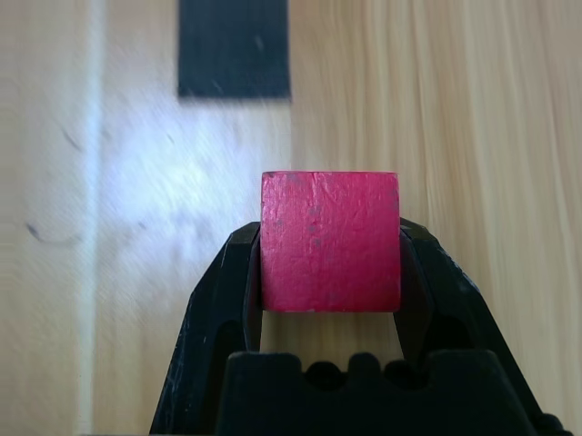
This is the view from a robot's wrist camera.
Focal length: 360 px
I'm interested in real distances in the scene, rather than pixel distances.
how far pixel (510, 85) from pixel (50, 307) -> Roughly 216 millimeters.
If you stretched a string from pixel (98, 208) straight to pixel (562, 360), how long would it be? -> Roughly 201 millimeters.
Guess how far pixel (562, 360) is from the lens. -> Roughly 148 millimeters.
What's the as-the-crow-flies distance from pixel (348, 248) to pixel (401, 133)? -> Roughly 76 millimeters.
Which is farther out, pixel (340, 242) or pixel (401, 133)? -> Pixel (401, 133).
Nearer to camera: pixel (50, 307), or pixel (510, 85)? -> Pixel (50, 307).
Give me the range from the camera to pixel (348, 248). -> Roughly 101 millimeters.
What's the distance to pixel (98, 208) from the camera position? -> Roughly 144 millimeters.
